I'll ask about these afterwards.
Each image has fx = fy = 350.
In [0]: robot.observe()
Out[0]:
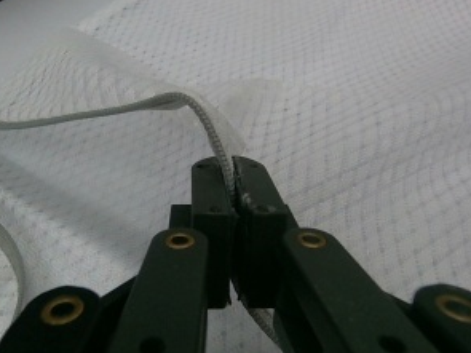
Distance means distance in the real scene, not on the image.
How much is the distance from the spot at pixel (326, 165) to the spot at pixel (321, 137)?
The estimated distance from the spot at pixel (321, 137) to the spot at pixel (326, 165) is 0.7in.
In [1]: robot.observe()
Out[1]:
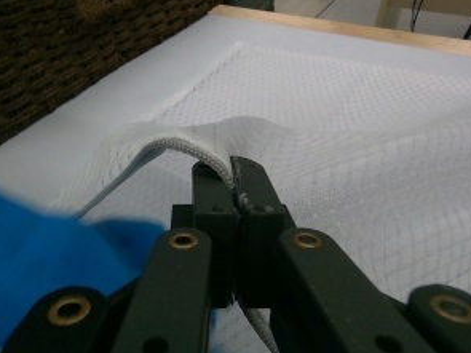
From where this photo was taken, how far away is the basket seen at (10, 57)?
The basket seen at (10, 57) is at a depth of 9.7in.
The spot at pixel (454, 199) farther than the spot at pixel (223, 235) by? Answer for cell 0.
Along the optical axis, the spot at pixel (454, 199) is offset behind the spot at pixel (223, 235) by 3.0in.
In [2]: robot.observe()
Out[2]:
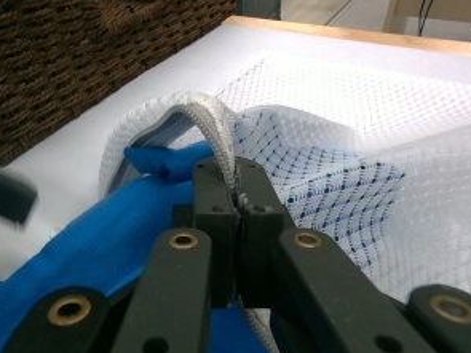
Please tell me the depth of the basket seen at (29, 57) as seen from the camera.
The distance from the camera to the basket seen at (29, 57) comes out to 9.9in.
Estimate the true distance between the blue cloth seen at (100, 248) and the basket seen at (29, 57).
Taking depth into account, the blue cloth seen at (100, 248) and the basket seen at (29, 57) are 7.5in apart.
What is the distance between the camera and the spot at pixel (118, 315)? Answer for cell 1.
The z-distance from the camera to the spot at pixel (118, 315) is 2.5in.
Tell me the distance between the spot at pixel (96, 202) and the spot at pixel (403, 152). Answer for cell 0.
Straight-line distance, the spot at pixel (96, 202) to the spot at pixel (403, 152): 5.5in.
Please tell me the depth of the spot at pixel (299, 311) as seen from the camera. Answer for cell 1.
The spot at pixel (299, 311) appears at a camera distance of 2.8in.
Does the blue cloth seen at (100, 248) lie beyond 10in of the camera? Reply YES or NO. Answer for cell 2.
NO.
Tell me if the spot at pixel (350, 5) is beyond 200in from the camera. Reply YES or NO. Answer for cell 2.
NO.
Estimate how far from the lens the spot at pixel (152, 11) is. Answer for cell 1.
The depth of the spot at pixel (152, 11) is 14.0in.
